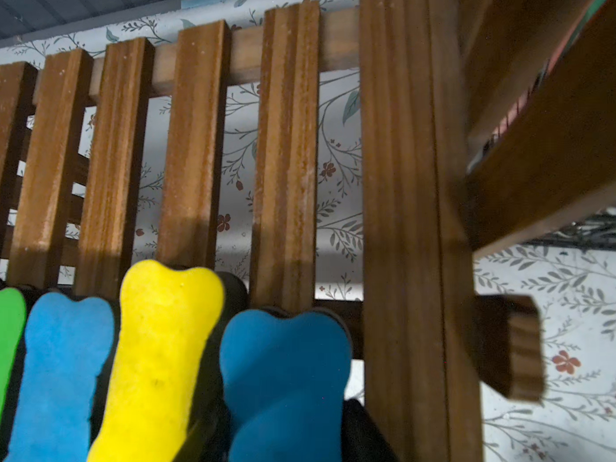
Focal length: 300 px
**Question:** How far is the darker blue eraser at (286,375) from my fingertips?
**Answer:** 2.2 cm.

